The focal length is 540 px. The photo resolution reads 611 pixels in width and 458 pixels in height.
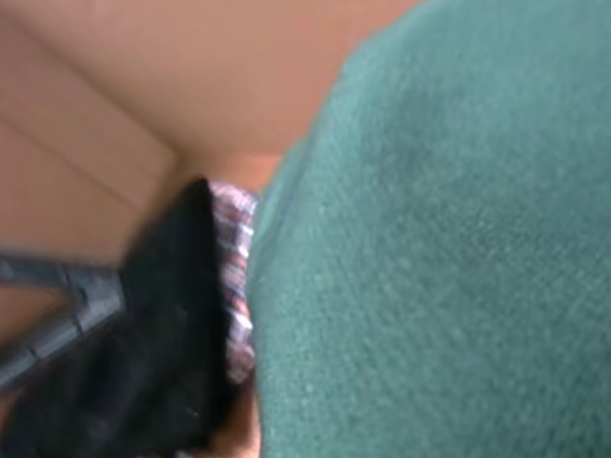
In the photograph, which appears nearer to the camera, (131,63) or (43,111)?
(131,63)

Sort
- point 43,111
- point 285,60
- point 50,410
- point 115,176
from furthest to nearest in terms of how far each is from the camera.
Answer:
point 115,176 > point 43,111 > point 50,410 > point 285,60

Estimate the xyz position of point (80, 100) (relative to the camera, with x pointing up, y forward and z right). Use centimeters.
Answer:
(16.8, 74.6, -28.9)

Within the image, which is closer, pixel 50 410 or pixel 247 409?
pixel 247 409

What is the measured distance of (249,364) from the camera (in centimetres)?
55.5

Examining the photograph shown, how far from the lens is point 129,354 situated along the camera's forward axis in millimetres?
563

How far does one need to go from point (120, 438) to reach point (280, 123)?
367 millimetres

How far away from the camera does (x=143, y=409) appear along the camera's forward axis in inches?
20.86

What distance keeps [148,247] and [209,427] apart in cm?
22.4

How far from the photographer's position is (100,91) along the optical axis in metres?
0.76

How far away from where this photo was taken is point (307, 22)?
0.45m

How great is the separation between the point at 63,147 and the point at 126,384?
34.9 cm

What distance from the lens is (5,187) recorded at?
702 millimetres

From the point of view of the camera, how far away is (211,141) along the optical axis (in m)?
0.76

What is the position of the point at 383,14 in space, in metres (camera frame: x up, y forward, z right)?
(0.161, 0.400, 0.059)

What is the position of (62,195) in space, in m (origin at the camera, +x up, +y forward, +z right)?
(0.043, 0.749, -0.313)

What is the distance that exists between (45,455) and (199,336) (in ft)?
0.62

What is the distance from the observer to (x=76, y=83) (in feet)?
2.43

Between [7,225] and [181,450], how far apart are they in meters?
0.38

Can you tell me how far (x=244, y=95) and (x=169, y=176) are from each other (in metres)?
0.29

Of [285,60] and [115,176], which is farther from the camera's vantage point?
[115,176]

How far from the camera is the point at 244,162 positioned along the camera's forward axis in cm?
76.9

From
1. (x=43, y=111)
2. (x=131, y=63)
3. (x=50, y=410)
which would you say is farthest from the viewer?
(x=43, y=111)
